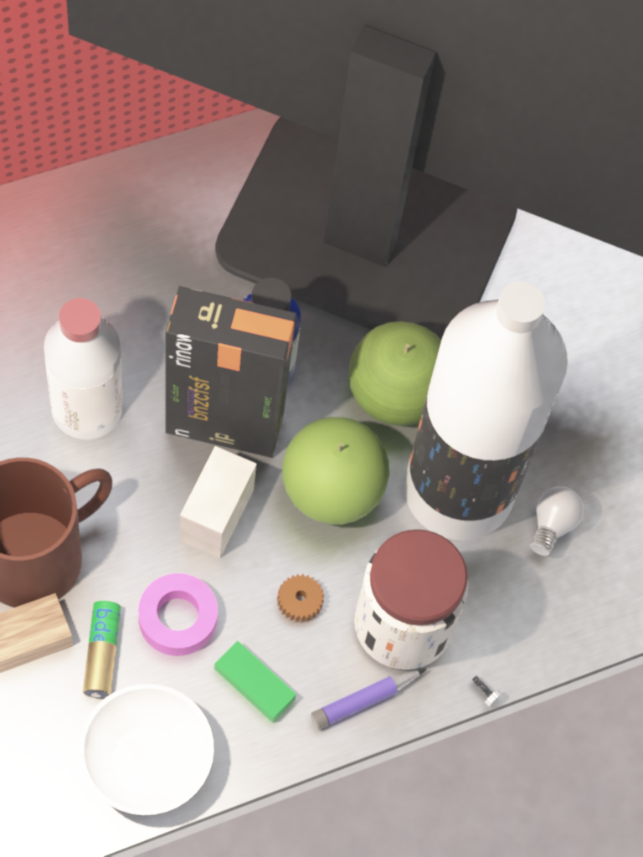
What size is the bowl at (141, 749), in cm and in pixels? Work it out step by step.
Physical size ≈ 9.6 cm
Opposite edges: (79, 749), (213, 749)
Size in pixels = 213 - 79 = 134 px
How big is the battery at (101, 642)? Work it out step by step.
Physical size ≈ 7.3 cm
Opposite edges: (95, 697), (107, 601)
Size in pixels = √((107 - 95)² + (697 - 601)²) = 97 px
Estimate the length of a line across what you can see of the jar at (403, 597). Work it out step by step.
Physical size ≈ 7.3 cm
Opposite edges: (361, 586), (460, 612)
Size in pixels = √((460 - 361)² + (612 - 586)²) = 102 px
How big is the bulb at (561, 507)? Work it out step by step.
Physical size ≈ 4.5 cm
Opposite edges: (535, 534), (576, 493)
Size in pixels = √((576 - 535)² + (534 - 493)²) = 58 px
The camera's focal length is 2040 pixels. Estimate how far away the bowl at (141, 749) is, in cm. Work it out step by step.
Depth = focal length × physical size / size in pixels = 2040 × 9.6 / 134 = 146.1 cm
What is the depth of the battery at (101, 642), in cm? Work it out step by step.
Depth = focal length × physical size / size in pixels = 2040 × 7.3 / 97 = 153.5 cm
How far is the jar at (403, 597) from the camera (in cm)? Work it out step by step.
Depth = focal length × physical size / size in pixels = 2040 × 7.3 / 102 = 146.0 cm
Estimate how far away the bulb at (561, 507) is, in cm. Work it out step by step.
Depth = focal length × physical size / size in pixels = 2040 × 4.5 / 58 = 158.3 cm
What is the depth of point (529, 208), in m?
1.569
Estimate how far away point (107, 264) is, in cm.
167.1
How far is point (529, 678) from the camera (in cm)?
154.8
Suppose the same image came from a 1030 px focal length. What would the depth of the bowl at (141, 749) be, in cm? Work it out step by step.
Depth = focal length × physical size / size in pixels = 1030 × 9.6 / 134 = 73.8 cm
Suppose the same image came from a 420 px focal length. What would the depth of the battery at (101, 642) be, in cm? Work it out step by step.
Depth = focal length × physical size / size in pixels = 420 × 7.3 / 97 = 31.6 cm
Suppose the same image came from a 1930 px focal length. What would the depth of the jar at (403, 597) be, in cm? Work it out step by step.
Depth = focal length × physical size / size in pixels = 1930 × 7.3 / 102 = 138.1 cm
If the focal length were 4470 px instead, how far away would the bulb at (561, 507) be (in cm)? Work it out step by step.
Depth = focal length × physical size / size in pixels = 4470 × 4.5 / 58 = 346.8 cm
